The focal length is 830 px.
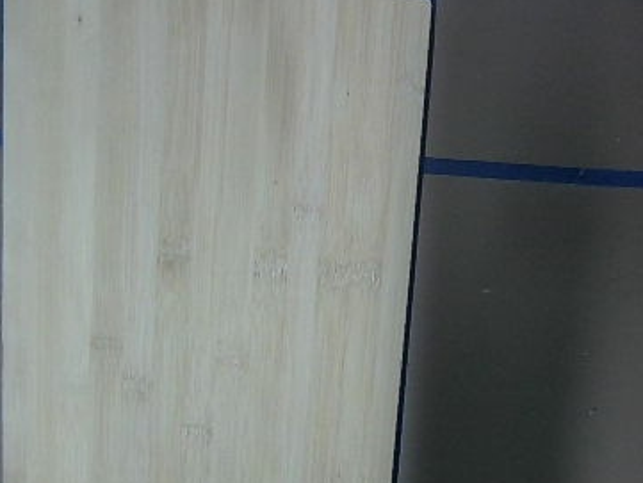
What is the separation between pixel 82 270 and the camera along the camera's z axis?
20.27 inches

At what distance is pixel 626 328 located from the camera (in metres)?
0.498

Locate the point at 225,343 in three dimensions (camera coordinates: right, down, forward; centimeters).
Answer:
(-5.9, 6.3, 51.2)

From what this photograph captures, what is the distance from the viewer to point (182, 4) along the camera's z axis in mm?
496

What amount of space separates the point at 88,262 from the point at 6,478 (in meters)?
0.150

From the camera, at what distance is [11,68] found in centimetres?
50.7

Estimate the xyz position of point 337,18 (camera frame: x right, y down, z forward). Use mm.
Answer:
(10, -128, 490)

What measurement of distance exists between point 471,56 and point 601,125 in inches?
3.47

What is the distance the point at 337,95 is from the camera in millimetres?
494

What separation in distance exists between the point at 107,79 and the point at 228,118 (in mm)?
73

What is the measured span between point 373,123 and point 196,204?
0.379 feet

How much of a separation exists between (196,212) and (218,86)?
75 mm

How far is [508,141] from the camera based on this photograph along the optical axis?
1.626 ft

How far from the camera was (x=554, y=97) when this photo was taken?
49.1cm

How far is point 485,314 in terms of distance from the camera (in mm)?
506

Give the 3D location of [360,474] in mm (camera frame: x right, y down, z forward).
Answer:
(24, 148, 513)

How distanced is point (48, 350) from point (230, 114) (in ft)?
0.600

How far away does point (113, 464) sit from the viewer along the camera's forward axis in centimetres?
52.4
